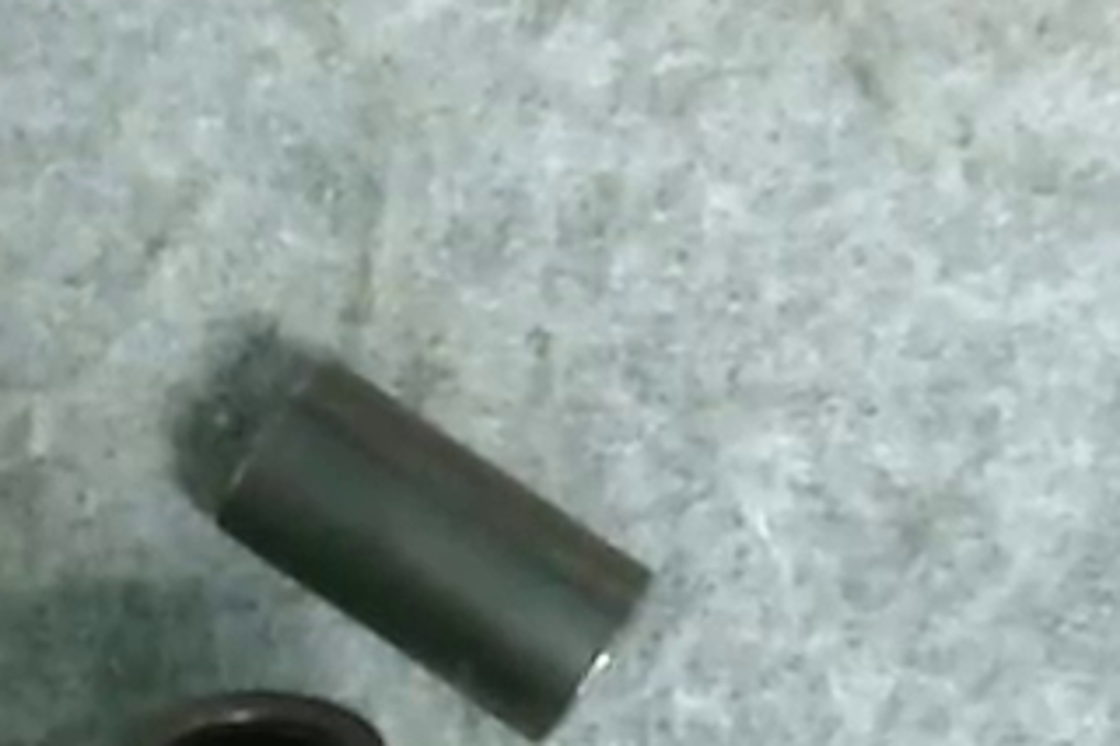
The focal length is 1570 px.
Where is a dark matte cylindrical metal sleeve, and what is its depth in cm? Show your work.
Pixel: (393, 523)
Edges: (261, 431), (600, 661)
Size in pixels = √((600 − 261)² + (661 − 431)²) = 410 px
Actual size ≈ 3.3 cm
Depth = focal length × actual size / size in pixels = 1570 × 3.3 / 410 = 12.6 cm
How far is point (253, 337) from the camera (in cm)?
14.3
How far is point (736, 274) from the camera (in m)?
0.15
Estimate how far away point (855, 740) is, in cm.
13.7
